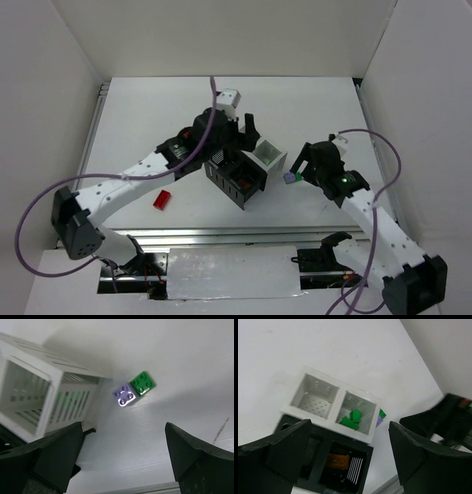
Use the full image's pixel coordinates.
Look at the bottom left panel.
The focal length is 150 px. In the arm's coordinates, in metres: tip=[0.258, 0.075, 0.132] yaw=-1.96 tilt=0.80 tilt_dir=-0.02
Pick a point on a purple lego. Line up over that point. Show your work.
Purple lego: at (125, 396)
Going straight down, the gripper lands at: (152, 408)
Gap right in the picture ≈ -0.038 m
Gap up in the picture ≈ 0.020 m
Picture right, in the arm's axes = (cos(yaw), sin(yaw)) = (cos(-1.96), sin(-1.96)) = (-0.379, -0.925)
Picture up, in the arm's axes = (-sin(yaw), cos(yaw)) = (0.925, -0.379)
Move = gap right × picture right + gap up × picture up = -0.038 × (-0.379, -0.925) + 0.020 × (0.925, -0.379) = (0.033, 0.028) m
Target = tip + move = (0.258, 0.075) + (0.033, 0.028) = (0.291, 0.103) m
Length of the move = √(0.033² + 0.028²) = 0.043 m
Lined up before moving (within 0.02 m)? 0.043 ≥ 0.02, so no
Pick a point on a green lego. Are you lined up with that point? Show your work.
Green lego: at (142, 383)
Going straight down, the gripper lands at: (152, 408)
Gap right in the picture ≈ -0.015 m
Gap up in the picture ≈ 0.041 m
Picture right, in the arm's axes = (cos(yaw), sin(yaw)) = (cos(-1.96), sin(-1.96)) = (-0.379, -0.925)
Picture up, in the arm's axes = (-sin(yaw), cos(yaw)) = (0.925, -0.379)
Move = gap right × picture right + gap up × picture up = -0.015 × (-0.379, -0.925) + 0.041 × (0.925, -0.379) = (0.044, -0.002) m
Target = tip + move = (0.258, 0.075) + (0.044, -0.002) = (0.302, 0.073) m
Length of the move = √(0.044² + (-0.002)²) = 0.044 m
Lined up (within 0.02 m)? 0.044 ≥ 0.02, so no
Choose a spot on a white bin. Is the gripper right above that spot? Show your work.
White bin: at (39, 392)
Going straight down, the gripper lands at: (152, 408)
Gap right in the picture ≈ -0.172 m
Gap up in the picture ≈ 0.027 m
Picture right, in the arm's axes = (cos(yaw), sin(yaw)) = (cos(-1.96), sin(-1.96)) = (-0.379, -0.925)
Picture up, in the arm's axes = (-sin(yaw), cos(yaw)) = (0.925, -0.379)
Move = gap right × picture right + gap up × picture up = -0.172 × (-0.379, -0.925) + 0.027 × (0.925, -0.379) = (0.090, 0.149) m
Target = tip + move = (0.258, 0.075) + (0.090, 0.149) = (0.348, 0.224) m
Length of the move = √(0.090² + 0.149²) = 0.174 m
Lined up (within 0.02 m)? 0.174 ≥ 0.02, so no
